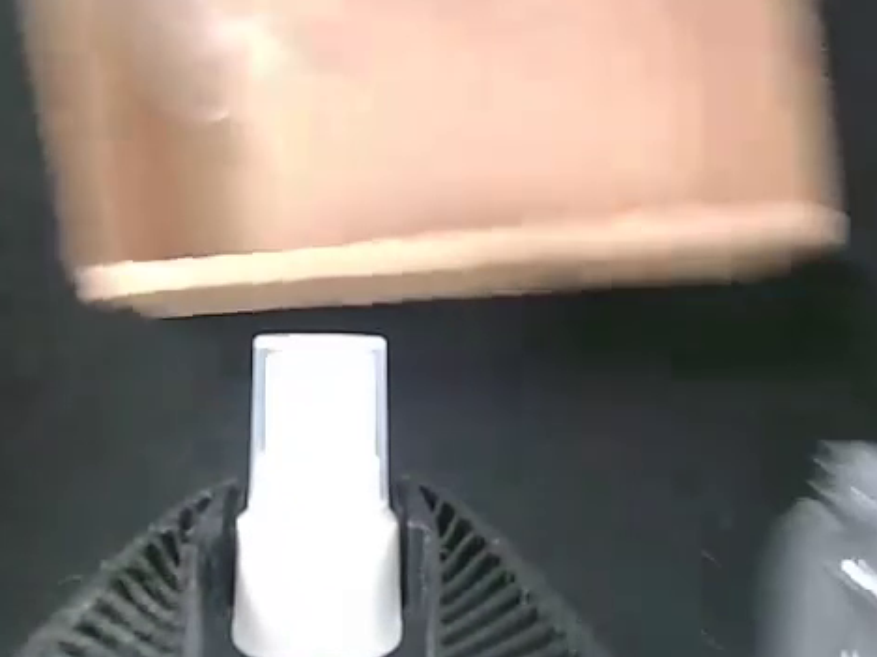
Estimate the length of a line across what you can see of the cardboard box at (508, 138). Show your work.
True size ~ 21.0 cm
Edges: (42, 138), (834, 138)
Size in pixels = 834 - 42 = 792 px
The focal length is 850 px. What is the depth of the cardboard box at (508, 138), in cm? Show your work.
Depth = focal length * true size / size in pixels = 850 * 21.0 / 792 = 22.5 cm
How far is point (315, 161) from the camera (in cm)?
22.5
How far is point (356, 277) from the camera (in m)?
0.182
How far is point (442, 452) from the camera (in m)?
0.226
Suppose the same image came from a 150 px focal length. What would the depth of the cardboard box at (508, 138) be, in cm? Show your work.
Depth = focal length * true size / size in pixels = 150 * 21.0 / 792 = 4.0 cm
